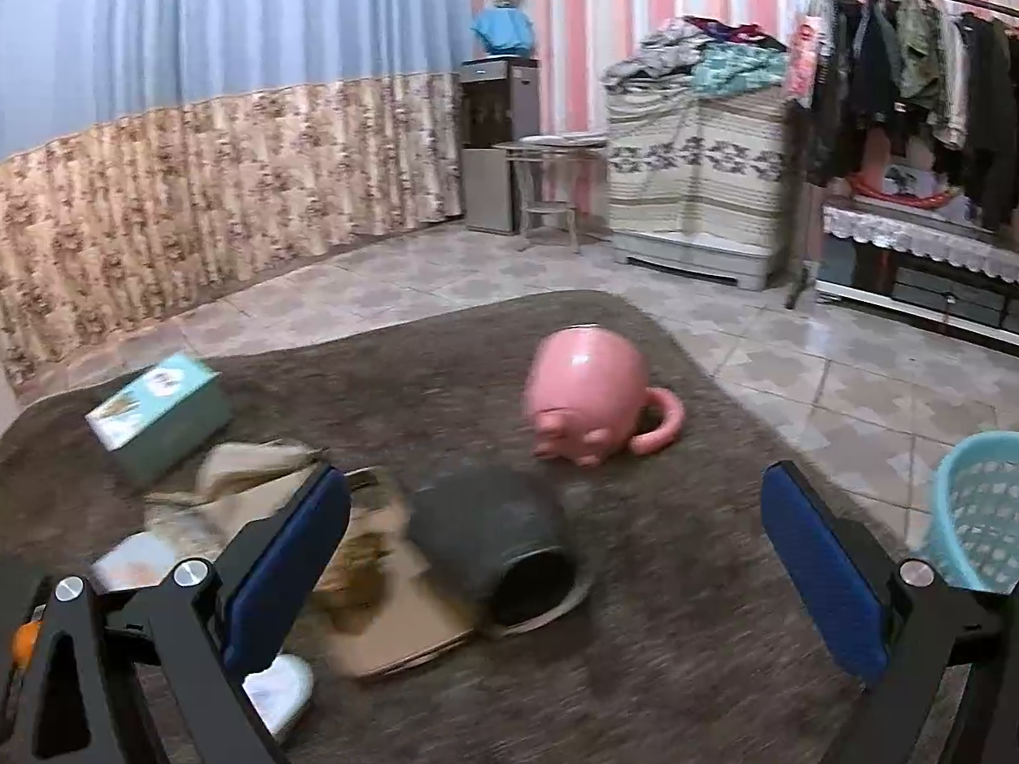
What's the depth to the teal box at (161, 412) in cm? No need to be exact. Answer in a sentence. Answer: I'd say 29 cm.
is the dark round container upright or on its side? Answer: on its side
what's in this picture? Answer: A gripper's view of a room with various items on the floor, including a pink pig-shaped object, a dark container and a teal box, with curtains and hanging clothes behind.
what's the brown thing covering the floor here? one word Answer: rug
Before I do anything, I need to know how wide the pink pig-shaped mug at (593, 397) is. In cm, please. No need to be exact. Tell me briefly. Answer: 9 cm or so.
Is the dark cup at (494, 543) or is the pink pig-shaped mug at (593, 397) the farther one from the camera? Answer in a sentence. Answer: The pink pig-shaped mug is the more distant one.
